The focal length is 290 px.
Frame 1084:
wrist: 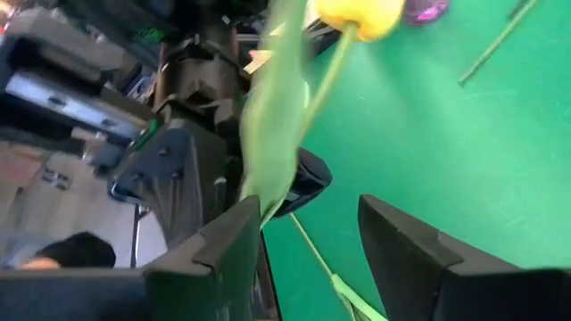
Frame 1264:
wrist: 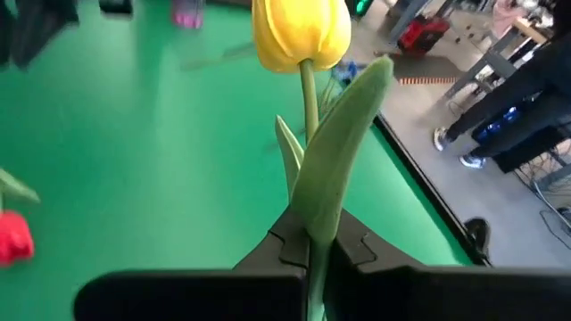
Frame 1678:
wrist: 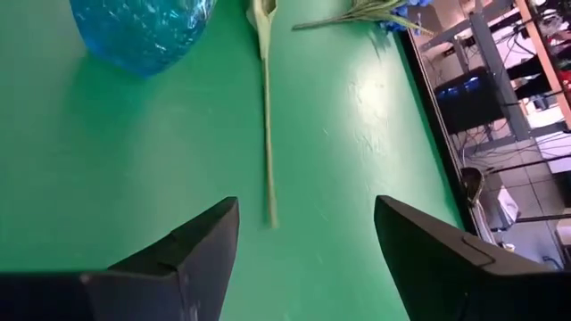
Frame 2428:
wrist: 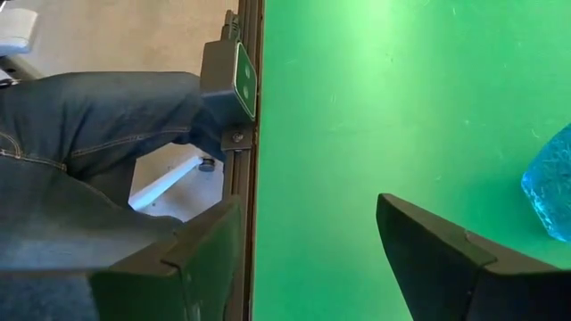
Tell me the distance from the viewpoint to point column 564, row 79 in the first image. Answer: 12.0 inches
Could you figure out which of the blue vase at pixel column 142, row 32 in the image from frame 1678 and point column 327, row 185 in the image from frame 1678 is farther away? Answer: Point column 327, row 185 in the image from frame 1678
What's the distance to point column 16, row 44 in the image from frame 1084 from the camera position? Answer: 3.5 inches
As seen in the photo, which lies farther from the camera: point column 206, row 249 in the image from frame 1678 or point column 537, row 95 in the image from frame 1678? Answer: Point column 537, row 95 in the image from frame 1678
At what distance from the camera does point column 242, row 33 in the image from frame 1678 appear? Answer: 11.7 inches
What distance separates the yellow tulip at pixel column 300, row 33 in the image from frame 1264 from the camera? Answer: 4.6 inches
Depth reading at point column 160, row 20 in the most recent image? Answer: 56.6 inches
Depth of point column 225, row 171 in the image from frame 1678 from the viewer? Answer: 9.5 inches
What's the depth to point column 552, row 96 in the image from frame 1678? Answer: 105.5 inches
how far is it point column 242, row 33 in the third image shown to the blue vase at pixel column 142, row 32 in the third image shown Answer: 6.1 inches
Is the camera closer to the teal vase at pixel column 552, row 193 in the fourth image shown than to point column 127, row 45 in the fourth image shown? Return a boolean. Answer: True
